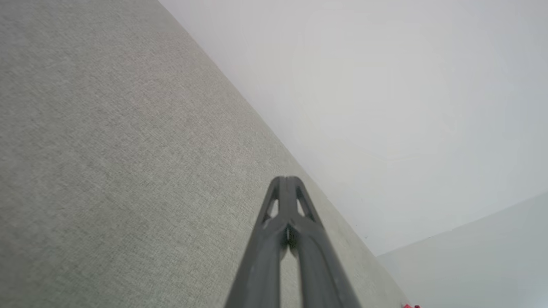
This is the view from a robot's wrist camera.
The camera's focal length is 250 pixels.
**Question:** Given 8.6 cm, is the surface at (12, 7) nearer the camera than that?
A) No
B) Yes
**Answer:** A)

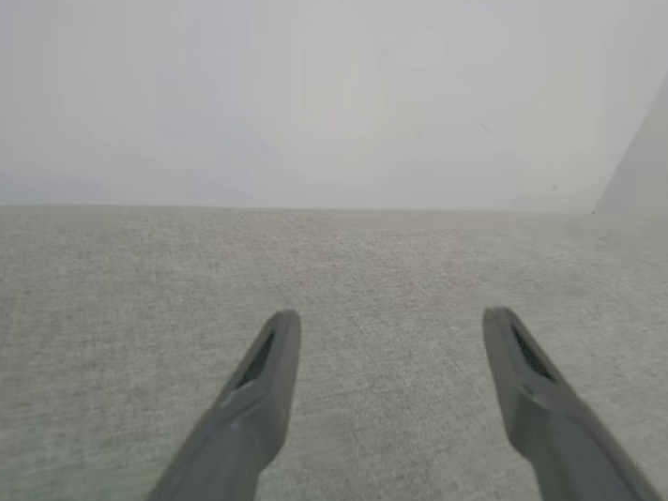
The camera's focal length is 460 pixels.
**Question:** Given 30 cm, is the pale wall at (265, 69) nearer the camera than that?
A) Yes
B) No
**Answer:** B)

